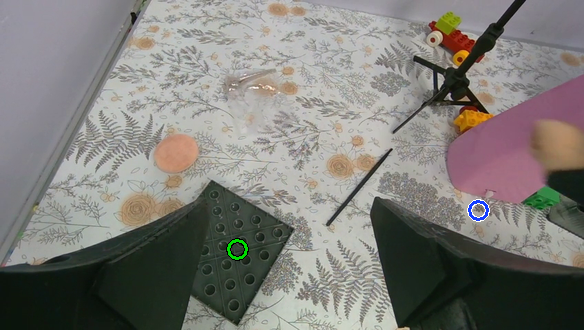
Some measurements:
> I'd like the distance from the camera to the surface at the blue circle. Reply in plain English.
The surface at the blue circle sits 0.428m from the camera.
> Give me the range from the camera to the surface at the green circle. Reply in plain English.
The scene depth at the surface at the green circle is 0.357m.
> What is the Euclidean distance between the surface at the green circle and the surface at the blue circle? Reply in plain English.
The distance separating the surface at the green circle and the surface at the blue circle is roughly 0.348m.
